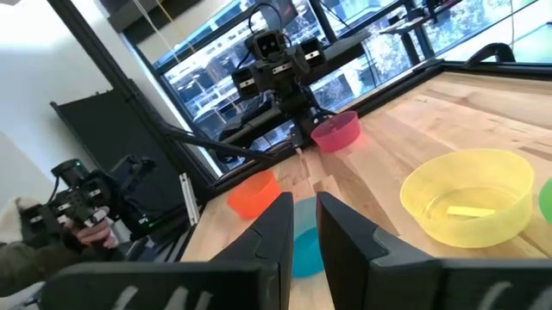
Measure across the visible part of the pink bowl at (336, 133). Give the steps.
Real size ~ 10.6 cm
Edges: (317, 143), (358, 122)
Size in the image = sqrt((358 - 317)**2 + (143 - 122)**2) = 46 px
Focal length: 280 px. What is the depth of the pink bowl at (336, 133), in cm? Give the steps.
Distance from the camera = focal length * real size / size in the image = 280 * 10.6 / 46 = 64.5 cm
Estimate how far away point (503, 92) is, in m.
0.480
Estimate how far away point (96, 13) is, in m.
3.325
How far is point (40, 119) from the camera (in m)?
2.661
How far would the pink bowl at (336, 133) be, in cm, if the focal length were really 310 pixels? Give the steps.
Distance from the camera = focal length * real size / size in the image = 310 * 10.6 / 46 = 71.4 cm
